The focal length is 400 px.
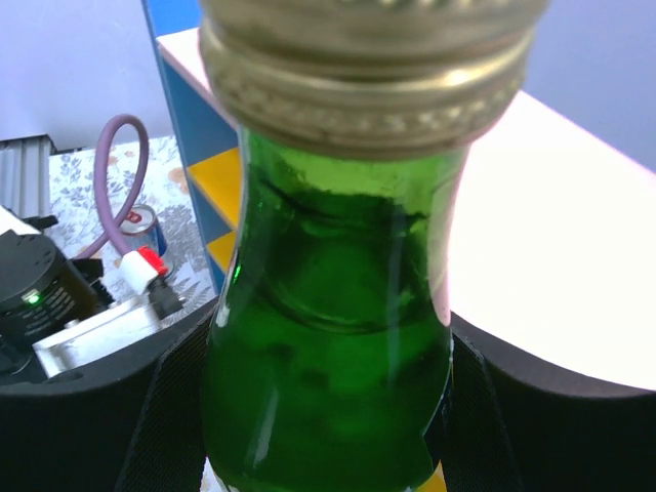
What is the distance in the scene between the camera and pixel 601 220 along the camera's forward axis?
23.3cm

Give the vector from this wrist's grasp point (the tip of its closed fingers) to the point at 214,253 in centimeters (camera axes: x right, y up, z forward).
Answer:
(-14.2, 1.5, 35.8)

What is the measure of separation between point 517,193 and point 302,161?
0.214 metres

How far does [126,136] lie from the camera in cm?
83.5

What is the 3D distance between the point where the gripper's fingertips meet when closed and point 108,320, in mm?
104

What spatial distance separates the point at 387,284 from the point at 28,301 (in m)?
0.229

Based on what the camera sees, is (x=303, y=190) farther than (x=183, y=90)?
No

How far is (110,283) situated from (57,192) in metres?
0.237

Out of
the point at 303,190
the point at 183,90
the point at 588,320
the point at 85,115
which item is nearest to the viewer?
the point at 303,190

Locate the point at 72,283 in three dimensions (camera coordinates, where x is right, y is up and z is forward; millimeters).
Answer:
(-155, -20, 241)

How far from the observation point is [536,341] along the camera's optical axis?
0.181m

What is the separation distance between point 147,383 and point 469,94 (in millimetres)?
77

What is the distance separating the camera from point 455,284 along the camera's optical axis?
19.4 cm

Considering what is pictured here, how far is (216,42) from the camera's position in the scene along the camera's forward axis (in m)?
0.057

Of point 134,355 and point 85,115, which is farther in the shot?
point 85,115

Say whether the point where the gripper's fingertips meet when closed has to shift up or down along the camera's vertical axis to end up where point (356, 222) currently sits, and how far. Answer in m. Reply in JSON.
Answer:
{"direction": "up", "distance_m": 0.024}

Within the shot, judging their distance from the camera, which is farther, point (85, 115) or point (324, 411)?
point (85, 115)

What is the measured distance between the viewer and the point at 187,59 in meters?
0.284

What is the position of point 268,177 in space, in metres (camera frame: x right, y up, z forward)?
(-0.010, 0.012, 0.065)

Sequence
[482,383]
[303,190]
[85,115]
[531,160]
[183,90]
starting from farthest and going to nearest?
1. [85,115]
2. [183,90]
3. [531,160]
4. [482,383]
5. [303,190]

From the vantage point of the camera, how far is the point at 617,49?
48.9cm

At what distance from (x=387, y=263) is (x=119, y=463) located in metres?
0.058

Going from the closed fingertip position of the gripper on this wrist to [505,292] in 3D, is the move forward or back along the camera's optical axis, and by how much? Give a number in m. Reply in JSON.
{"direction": "forward", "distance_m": 0.046}

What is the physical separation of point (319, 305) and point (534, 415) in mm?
39

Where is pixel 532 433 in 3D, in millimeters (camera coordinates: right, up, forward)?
(33, -30, 65)

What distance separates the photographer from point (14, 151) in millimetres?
764

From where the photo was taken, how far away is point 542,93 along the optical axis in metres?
0.595
